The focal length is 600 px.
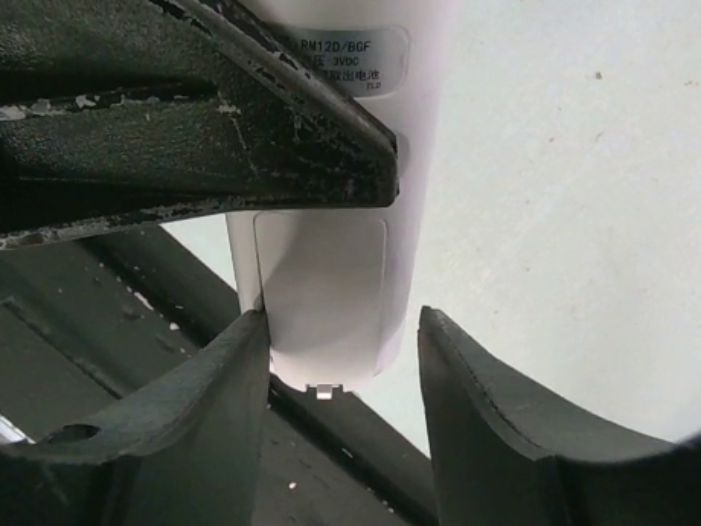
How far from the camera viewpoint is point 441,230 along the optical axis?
38.2 centimetres

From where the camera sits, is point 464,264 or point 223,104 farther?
point 464,264

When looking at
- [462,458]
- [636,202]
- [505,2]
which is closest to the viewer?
[462,458]

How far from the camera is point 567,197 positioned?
379mm

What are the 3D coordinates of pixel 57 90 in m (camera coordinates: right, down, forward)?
(-0.048, -0.028, 0.097)

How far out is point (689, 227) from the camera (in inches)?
15.10

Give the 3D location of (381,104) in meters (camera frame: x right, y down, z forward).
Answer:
(0.006, -0.029, 0.109)

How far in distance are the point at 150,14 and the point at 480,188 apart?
310 millimetres

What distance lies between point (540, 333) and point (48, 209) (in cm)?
34.1

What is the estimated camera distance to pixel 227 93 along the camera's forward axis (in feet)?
0.321

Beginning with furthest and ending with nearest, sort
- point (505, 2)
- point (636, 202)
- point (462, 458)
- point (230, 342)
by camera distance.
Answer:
point (636, 202) → point (505, 2) → point (230, 342) → point (462, 458)

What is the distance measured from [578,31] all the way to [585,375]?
220 millimetres

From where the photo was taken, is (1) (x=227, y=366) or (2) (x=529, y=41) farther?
(2) (x=529, y=41)

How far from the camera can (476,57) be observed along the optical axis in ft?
1.170

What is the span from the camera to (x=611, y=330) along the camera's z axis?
1.293 feet

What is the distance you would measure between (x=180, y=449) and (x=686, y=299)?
0.401 metres

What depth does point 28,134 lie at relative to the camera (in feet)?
0.342

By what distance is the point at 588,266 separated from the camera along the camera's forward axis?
38.7 cm

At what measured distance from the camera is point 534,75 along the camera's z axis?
0.360 metres

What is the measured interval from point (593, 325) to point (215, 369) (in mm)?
346

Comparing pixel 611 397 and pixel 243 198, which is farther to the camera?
pixel 611 397

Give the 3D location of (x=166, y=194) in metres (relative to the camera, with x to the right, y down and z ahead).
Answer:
(-0.034, -0.013, 0.111)

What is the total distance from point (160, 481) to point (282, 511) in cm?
36.3
